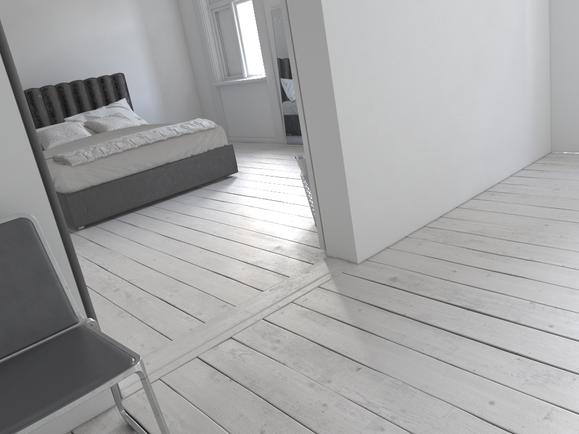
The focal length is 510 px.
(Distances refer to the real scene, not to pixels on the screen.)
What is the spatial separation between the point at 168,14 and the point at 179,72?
776 millimetres

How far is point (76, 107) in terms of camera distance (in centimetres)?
594

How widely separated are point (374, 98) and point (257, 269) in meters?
1.10

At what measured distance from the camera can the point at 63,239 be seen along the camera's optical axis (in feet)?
5.82

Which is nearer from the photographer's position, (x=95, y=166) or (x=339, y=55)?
(x=339, y=55)

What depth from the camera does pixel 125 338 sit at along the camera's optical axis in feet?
7.64

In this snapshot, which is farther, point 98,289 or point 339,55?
point 98,289

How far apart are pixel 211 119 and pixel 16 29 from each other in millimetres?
2659

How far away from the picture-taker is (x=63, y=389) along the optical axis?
119cm

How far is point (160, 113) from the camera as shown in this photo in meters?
7.17

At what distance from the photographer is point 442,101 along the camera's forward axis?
297 cm

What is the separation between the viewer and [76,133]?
5307 mm

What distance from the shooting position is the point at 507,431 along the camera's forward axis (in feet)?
4.77

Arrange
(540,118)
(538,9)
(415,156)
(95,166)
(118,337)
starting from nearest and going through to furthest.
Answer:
1. (118,337)
2. (415,156)
3. (538,9)
4. (540,118)
5. (95,166)

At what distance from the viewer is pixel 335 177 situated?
8.44 feet

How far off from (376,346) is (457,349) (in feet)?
0.94

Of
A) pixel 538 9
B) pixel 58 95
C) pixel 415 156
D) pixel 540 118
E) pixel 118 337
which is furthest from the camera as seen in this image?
pixel 58 95

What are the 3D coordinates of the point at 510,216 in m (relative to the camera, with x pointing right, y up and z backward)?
(1.25, 0.00, -2.91)

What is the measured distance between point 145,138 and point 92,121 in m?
1.46

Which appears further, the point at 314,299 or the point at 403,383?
the point at 314,299

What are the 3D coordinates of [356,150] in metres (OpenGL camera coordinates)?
(0.33, 0.33, -2.54)

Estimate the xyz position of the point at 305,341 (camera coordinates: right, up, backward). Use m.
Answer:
(0.06, -0.50, -2.05)

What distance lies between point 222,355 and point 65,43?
5539 mm
